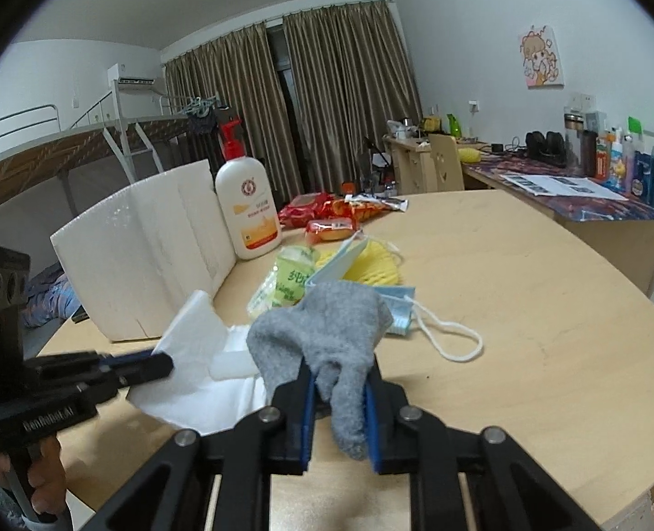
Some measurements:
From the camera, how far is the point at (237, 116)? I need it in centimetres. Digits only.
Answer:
321
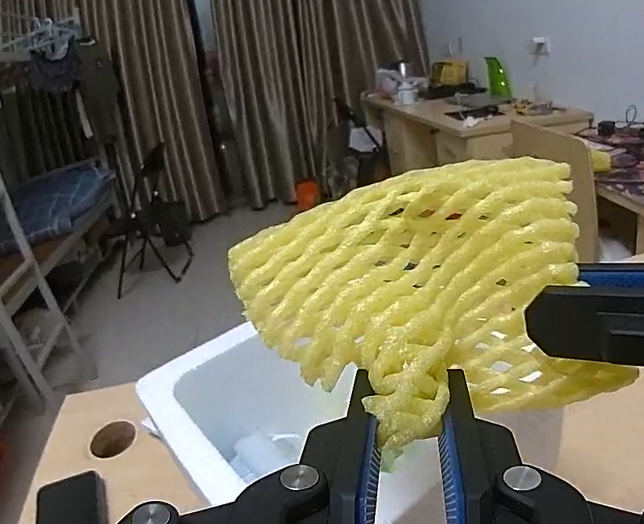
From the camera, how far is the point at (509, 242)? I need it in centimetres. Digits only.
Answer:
12
